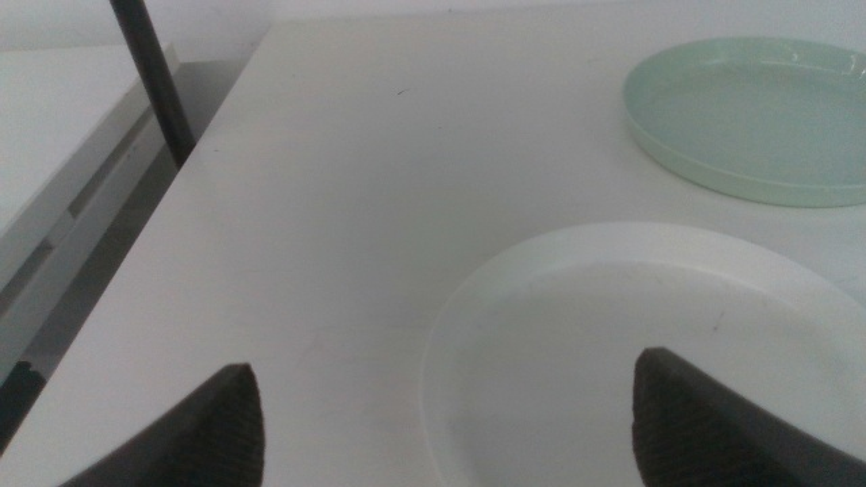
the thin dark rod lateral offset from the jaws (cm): 18.0 to the left
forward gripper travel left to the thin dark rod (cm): 32.3
